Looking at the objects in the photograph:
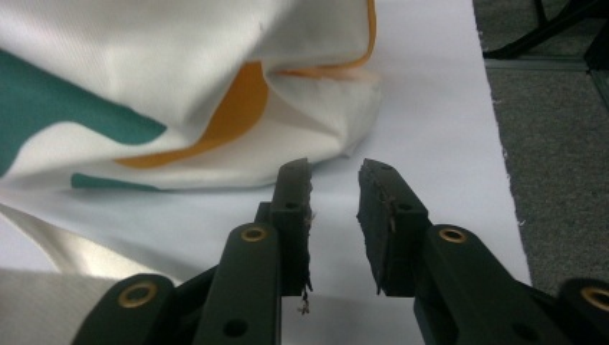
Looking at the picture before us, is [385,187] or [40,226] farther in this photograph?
[40,226]

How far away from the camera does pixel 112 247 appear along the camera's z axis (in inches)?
7.26

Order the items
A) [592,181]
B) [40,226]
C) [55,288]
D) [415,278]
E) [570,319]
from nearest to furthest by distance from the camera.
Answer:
[570,319] → [415,278] → [55,288] → [40,226] → [592,181]

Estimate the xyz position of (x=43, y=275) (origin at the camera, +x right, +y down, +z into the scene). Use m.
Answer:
(-0.149, 0.059, 0.178)

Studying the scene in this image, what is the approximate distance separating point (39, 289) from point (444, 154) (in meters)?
0.25

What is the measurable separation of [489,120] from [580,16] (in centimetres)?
119.8

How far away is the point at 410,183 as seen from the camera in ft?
0.61

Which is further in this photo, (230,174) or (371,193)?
(230,174)

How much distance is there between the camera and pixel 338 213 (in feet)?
0.59

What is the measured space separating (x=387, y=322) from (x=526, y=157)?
1000 mm

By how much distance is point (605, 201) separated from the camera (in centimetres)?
80.2

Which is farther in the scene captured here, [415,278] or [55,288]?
[55,288]

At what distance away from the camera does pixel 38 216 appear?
0.20 metres

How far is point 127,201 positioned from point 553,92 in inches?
51.29

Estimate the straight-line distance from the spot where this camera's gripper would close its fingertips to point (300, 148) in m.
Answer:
0.07

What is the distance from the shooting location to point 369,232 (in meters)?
0.09

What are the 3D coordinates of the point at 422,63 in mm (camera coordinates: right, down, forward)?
(96, -87, 250)

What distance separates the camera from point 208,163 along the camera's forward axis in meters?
0.18

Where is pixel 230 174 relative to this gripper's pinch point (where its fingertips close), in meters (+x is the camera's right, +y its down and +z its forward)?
(-0.051, -0.005, 0.068)

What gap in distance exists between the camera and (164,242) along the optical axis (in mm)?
183

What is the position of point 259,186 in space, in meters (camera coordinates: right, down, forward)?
(-0.027, 0.009, 0.190)

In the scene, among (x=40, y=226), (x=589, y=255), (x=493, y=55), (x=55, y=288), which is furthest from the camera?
(x=493, y=55)

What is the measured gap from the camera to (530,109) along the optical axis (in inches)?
39.91

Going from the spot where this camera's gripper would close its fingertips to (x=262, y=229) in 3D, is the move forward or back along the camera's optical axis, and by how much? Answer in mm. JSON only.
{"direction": "back", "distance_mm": 40}

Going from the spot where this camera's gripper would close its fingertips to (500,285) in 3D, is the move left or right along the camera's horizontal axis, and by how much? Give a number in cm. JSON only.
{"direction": "right", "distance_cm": 2.6}

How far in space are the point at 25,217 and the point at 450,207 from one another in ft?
0.87

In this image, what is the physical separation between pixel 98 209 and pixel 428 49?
0.906ft
